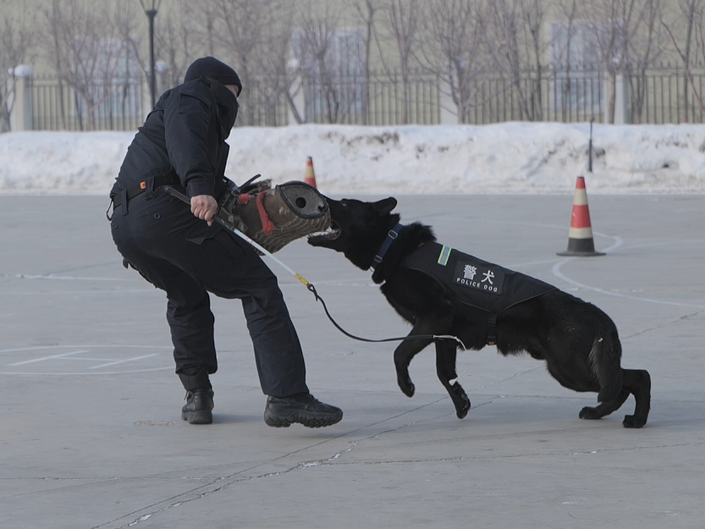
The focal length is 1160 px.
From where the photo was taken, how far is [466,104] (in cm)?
3403

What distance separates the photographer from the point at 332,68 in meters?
34.6

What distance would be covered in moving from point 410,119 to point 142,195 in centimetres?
3290

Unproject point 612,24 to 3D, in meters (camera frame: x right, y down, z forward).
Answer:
(7.25, -6.68, 32.30)

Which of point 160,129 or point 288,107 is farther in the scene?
point 288,107

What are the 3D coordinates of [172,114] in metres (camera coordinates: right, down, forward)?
(-0.78, -0.65, 5.03)

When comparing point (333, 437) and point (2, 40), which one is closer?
point (333, 437)

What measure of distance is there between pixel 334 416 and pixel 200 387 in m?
0.78

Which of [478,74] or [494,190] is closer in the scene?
[494,190]

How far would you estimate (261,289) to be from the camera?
16.9ft

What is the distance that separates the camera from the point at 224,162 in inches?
212

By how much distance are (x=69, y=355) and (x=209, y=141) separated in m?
2.66

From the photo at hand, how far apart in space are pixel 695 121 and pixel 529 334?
31.5 metres

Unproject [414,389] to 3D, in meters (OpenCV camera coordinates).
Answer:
(0.30, 0.62, 5.70)

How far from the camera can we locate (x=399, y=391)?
6199 millimetres

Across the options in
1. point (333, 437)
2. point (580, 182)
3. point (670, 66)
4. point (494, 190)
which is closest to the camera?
point (333, 437)

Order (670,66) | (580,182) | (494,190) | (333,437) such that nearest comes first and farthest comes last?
(333,437) → (580,182) → (494,190) → (670,66)

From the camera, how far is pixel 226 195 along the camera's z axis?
17.3 ft

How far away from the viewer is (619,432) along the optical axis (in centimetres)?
522

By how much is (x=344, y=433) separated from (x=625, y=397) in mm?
1349

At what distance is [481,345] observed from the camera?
5456mm

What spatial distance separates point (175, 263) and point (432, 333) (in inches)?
48.6

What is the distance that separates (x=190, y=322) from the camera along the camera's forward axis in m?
5.58
